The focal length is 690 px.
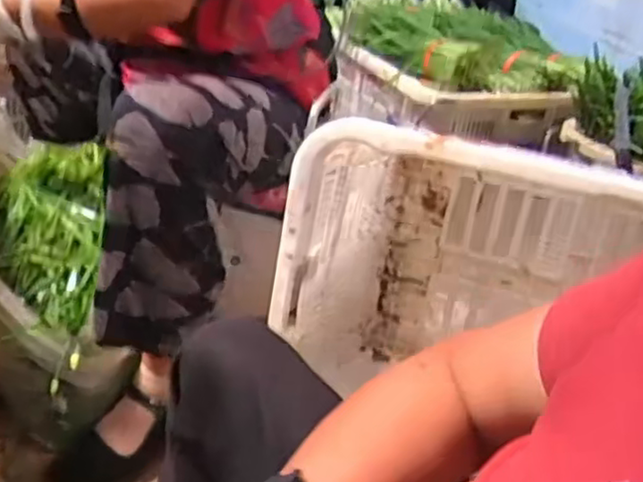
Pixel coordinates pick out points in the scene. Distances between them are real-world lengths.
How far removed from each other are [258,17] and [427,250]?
44.7 cm

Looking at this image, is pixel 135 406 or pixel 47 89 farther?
pixel 47 89

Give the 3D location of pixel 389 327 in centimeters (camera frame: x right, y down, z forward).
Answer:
(11.4, 14.5, 116.6)

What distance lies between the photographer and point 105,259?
2.436 feet

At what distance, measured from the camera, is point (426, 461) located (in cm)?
38.4

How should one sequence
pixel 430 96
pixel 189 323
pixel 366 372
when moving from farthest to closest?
pixel 430 96 → pixel 366 372 → pixel 189 323

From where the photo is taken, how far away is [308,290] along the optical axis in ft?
2.945

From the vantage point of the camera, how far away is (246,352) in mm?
527

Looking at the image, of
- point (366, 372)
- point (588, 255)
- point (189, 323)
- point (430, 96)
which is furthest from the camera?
point (430, 96)

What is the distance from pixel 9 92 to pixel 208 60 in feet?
1.614

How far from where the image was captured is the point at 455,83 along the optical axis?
4.401 feet

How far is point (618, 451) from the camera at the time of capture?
25.8cm

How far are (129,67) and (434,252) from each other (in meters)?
0.556

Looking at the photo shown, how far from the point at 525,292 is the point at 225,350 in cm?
69.0

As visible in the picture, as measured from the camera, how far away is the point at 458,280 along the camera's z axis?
1.118 metres

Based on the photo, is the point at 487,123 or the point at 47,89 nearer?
the point at 47,89

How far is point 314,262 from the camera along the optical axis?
892 mm

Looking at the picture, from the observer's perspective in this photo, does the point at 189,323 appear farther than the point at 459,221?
No

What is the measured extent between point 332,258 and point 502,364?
54.2cm

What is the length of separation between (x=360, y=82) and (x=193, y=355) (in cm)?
125.6

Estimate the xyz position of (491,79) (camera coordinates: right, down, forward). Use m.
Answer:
(0.339, -0.323, 1.384)

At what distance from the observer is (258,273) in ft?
3.723

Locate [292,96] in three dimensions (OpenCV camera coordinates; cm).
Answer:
(-4.1, -21.0, 100.2)
